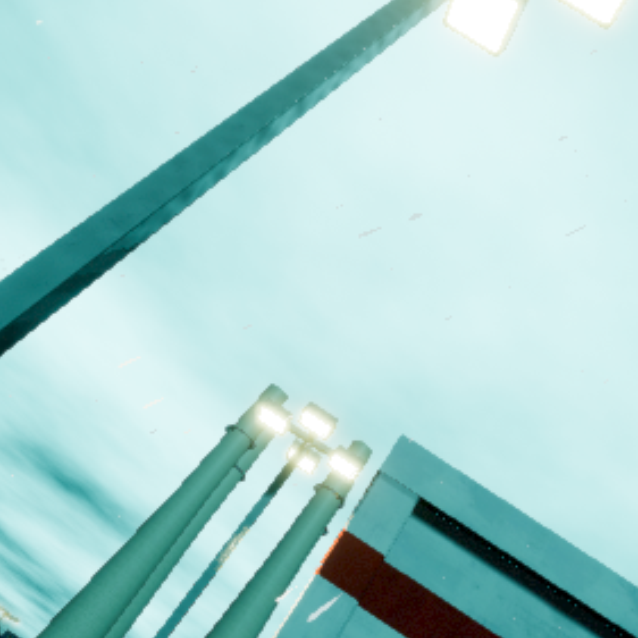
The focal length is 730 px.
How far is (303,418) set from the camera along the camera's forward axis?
15.0 metres

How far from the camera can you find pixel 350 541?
1429cm

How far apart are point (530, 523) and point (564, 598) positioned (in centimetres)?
164

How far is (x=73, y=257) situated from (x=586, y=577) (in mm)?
14102

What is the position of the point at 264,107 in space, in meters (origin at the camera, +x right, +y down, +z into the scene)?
(-0.26, -1.21, 4.29)

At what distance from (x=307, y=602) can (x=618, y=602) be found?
21.2 ft

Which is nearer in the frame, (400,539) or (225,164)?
(225,164)

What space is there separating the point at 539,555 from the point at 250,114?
1305 cm

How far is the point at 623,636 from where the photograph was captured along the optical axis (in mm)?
14163

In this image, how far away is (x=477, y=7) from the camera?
7.19 meters

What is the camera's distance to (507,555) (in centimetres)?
1461

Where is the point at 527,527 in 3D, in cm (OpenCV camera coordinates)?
(454, 445, 1492)

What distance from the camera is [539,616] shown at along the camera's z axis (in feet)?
46.5

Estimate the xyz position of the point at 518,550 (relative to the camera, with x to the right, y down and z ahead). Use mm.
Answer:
(4254, 4818, 14613)

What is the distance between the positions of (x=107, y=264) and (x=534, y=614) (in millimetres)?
13373

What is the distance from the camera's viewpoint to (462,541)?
14.8 metres

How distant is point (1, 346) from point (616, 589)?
574 inches

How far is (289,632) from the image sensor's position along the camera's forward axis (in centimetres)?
1323

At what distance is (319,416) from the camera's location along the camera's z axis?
14629 mm
